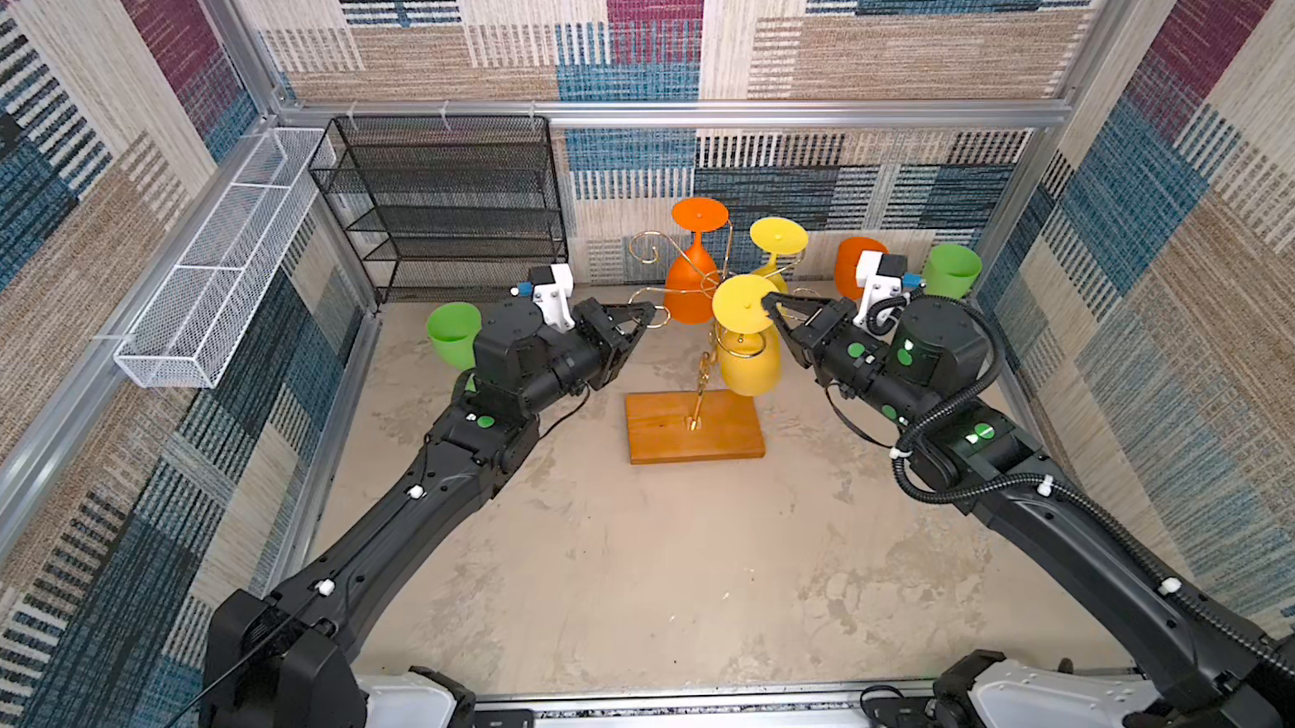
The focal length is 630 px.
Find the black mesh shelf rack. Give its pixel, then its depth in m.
(427, 200), 1.115 m
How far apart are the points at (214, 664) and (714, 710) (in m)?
0.575
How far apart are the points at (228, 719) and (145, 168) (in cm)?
61.6
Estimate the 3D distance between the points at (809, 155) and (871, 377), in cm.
59.7
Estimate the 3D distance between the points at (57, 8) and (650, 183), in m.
0.761
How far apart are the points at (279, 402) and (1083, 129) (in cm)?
130.6
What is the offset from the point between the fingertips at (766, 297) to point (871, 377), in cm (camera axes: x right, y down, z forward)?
8.2, 8.4, -9.5
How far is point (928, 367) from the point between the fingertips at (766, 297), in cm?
21.2
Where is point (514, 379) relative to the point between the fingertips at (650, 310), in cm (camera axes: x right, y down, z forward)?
-12.5, 7.4, -15.9
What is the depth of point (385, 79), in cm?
93.2
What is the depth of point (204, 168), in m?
0.816
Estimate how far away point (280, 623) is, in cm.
43.9
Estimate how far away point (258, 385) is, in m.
0.913
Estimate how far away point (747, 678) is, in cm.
79.8
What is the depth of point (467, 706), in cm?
66.6
